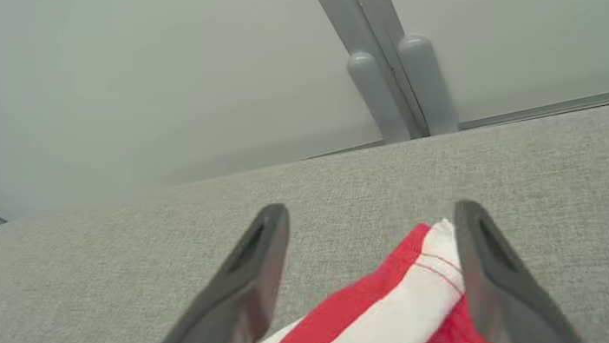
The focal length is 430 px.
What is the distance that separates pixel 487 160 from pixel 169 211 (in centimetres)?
21.0

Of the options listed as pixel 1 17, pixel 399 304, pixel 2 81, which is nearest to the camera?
pixel 399 304

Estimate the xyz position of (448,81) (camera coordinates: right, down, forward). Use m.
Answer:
(0.180, -0.112, 0.521)

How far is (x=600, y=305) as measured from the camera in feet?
0.432

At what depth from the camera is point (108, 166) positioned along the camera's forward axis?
814 mm

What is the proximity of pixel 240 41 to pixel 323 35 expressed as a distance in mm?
103

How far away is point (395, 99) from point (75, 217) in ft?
1.256

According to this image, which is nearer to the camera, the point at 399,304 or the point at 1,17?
the point at 399,304

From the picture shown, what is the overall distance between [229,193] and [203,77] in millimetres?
350

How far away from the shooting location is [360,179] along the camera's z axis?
23.4 cm

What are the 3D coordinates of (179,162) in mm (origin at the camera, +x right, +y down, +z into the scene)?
(-212, -14, 771)

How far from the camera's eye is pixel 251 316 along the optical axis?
83mm

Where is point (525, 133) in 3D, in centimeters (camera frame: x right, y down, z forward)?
(10.9, -1.9, 20.1)

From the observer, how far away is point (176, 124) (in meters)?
0.688

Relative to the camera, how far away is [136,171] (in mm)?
813

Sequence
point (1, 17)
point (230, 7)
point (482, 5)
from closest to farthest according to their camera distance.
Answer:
point (482, 5)
point (230, 7)
point (1, 17)

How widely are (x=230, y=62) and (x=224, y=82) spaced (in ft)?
0.118

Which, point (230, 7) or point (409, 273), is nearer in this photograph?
point (409, 273)

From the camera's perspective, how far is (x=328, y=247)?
0.679 feet

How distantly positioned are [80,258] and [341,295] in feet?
0.718

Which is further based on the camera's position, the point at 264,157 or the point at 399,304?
the point at 264,157

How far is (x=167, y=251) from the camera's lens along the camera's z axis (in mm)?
268

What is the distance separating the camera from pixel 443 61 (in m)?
0.499
